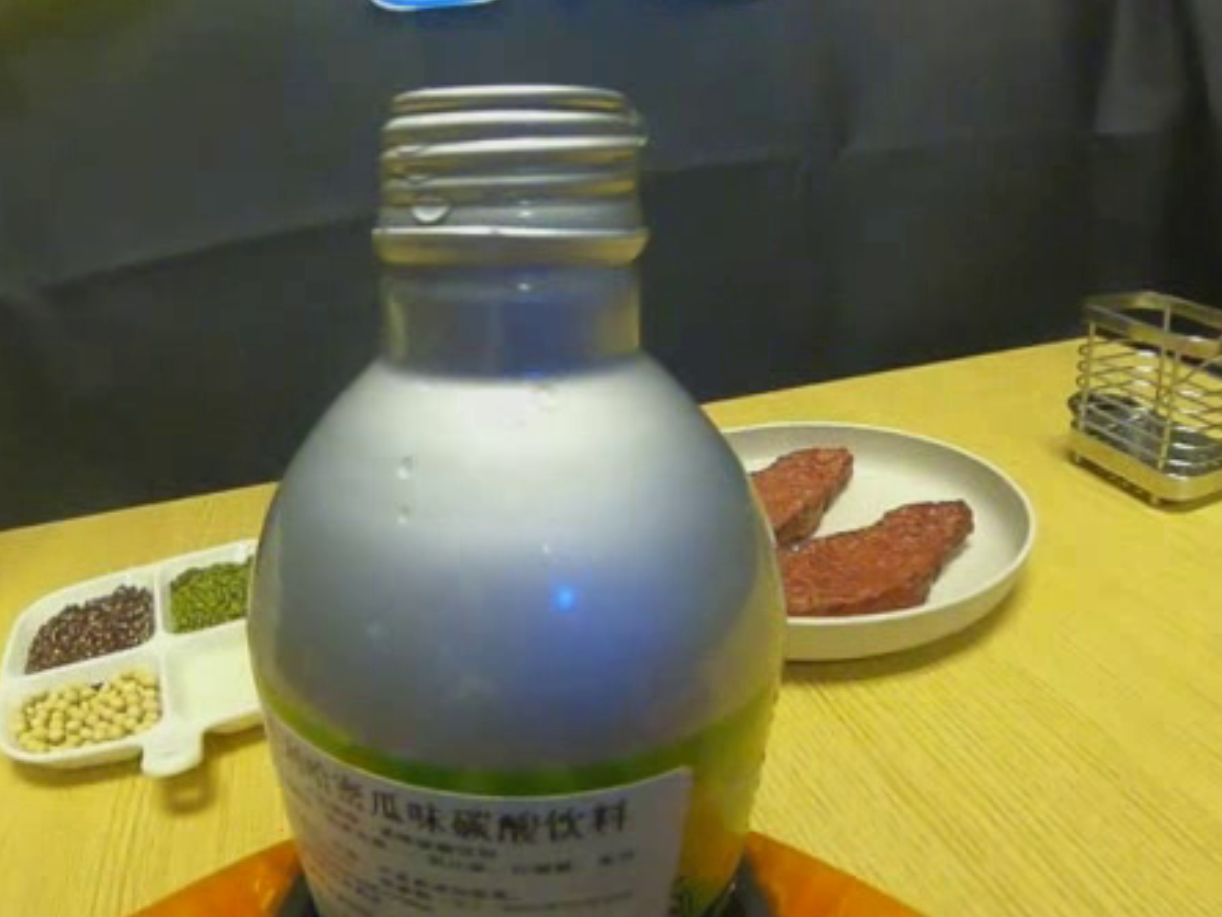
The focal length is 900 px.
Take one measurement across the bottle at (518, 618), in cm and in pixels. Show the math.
Real span: about 5.7 cm
Opposite edges: (251, 618), (783, 618)
Span in pixels = 783 - 251 = 532 px
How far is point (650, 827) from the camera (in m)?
0.091
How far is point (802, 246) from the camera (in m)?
0.676
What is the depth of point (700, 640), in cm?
8.7
